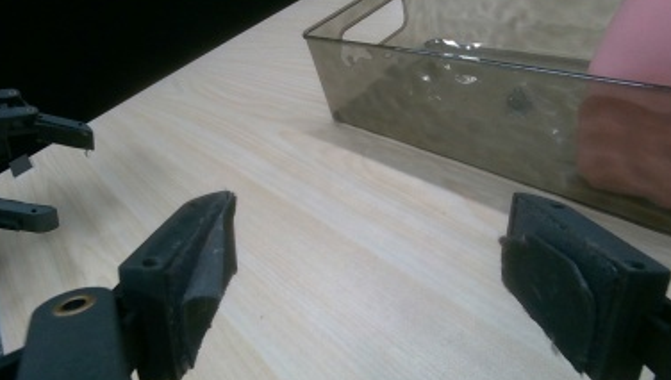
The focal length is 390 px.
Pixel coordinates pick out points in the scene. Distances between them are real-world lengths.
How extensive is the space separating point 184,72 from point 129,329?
530 millimetres

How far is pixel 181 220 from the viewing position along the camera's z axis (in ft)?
0.27

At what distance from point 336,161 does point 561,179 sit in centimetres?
14.9

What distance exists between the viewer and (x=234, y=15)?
1195 millimetres

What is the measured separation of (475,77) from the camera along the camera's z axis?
19.9 centimetres

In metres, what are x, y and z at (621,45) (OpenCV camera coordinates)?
(0.118, -0.059, 0.158)

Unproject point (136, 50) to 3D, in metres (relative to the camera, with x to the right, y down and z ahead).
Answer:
(-0.514, -0.360, 0.991)

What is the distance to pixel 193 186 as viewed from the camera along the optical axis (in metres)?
0.32

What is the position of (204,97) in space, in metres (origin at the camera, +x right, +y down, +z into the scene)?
(-0.152, -0.108, 0.448)

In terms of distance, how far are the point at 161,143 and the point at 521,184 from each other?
334 millimetres

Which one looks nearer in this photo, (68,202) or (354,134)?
(354,134)

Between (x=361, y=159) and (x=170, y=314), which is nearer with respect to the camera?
(x=170, y=314)

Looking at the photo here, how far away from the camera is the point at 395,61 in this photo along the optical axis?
0.23m

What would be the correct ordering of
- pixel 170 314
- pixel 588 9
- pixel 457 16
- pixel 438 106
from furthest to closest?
pixel 457 16 → pixel 588 9 → pixel 438 106 → pixel 170 314

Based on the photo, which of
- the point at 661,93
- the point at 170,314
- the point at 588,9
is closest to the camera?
the point at 170,314

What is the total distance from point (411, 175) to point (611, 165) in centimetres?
11.2

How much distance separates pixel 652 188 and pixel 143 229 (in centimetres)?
31.7

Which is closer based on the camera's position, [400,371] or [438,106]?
[400,371]

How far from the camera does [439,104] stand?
23.1 cm

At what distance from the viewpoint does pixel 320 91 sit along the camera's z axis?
0.38m

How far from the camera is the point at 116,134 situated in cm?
43.7

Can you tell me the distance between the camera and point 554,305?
81mm

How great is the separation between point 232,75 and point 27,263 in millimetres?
285
